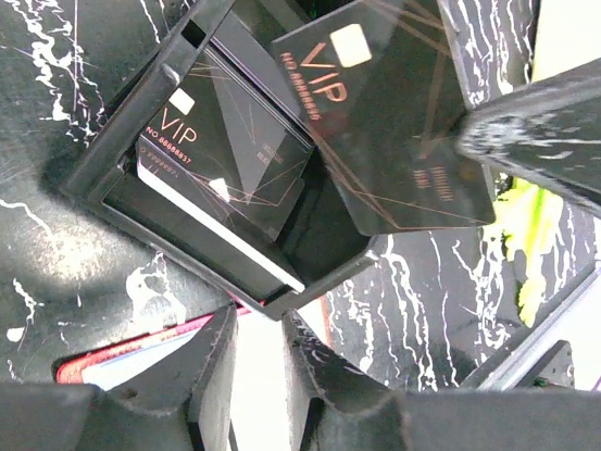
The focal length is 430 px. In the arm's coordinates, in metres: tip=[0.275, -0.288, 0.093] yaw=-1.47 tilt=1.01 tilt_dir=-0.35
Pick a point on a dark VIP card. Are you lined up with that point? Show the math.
Dark VIP card: pixel (368, 71)
Going straight down, the gripper lands at: (167, 299)
Error right in the image ≈ 0.015 m
Error up in the image ≈ 0.078 m
Image right, in the arm's axes = (cos(yaw), sin(yaw)) = (cos(-1.47), sin(-1.47)) = (0.101, -0.995)
Image up, in the arm's axes = (-sin(yaw), cos(yaw)) = (0.995, 0.101)
Move = error right * image right + error up * image up = 0.015 * (0.101, -0.995) + 0.078 * (0.995, 0.101) = (0.079, -0.007) m
Goal = tip + move = (0.275, -0.288) + (0.079, -0.007) = (0.354, -0.295) m
Length of the move = sqrt(0.079^2 + (-0.007)^2) = 0.079 m
Lined up (within 0.02 m)? 0.079 >= 0.02, so no
